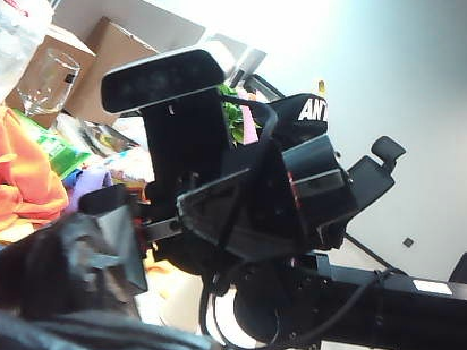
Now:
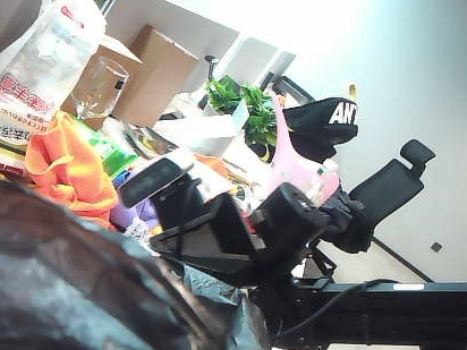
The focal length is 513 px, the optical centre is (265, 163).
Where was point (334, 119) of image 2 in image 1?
[304, 115]
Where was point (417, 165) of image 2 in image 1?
[388, 162]
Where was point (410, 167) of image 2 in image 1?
[381, 163]
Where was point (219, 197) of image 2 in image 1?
moved
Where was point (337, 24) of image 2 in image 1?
[307, 21]
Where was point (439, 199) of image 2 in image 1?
[409, 195]
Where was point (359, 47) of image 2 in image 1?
[330, 44]
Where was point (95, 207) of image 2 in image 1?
[43, 209]
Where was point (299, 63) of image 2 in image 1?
[271, 63]
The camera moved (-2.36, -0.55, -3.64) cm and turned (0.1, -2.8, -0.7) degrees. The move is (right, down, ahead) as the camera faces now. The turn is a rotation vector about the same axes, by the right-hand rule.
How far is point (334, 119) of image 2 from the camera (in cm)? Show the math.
Match in image 1: (304, 115)
Lens distortion: small
Corrected for the turn = (304, 115) rotated by (-0.1, 2.8, 0.7) degrees = (330, 116)
Parallax in x = 330 - 334 = -4 px, too small to triangulate
Estimated depth ≈ 203.1 cm
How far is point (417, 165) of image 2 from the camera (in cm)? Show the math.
Match in image 1: (388, 162)
Lens distortion: small
Corrected for the turn = (388, 162) rotated by (-0.1, 2.8, 0.7) degrees = (415, 165)
Parallax in x = 415 - 417 = -2 px, too small to triangulate
Estimated depth ≈ 344.2 cm
